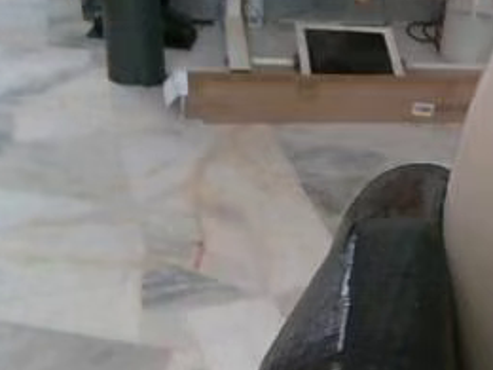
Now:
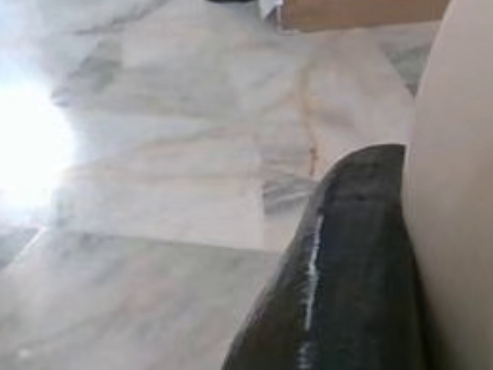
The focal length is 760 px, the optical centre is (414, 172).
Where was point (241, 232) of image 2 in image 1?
[115, 322]
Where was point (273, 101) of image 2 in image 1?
[166, 189]
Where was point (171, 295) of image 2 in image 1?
out of view
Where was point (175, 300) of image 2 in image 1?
out of view
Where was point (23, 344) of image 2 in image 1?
out of view
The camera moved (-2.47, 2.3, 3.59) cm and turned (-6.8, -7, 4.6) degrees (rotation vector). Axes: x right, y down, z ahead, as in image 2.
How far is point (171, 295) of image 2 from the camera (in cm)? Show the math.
Same point in image 1: out of view, so can't triangulate
Depth by eye ≈ 98.7 cm
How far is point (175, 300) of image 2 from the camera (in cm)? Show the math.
Same point in image 1: out of view, so can't triangulate
Depth by eye ≈ 97.9 cm
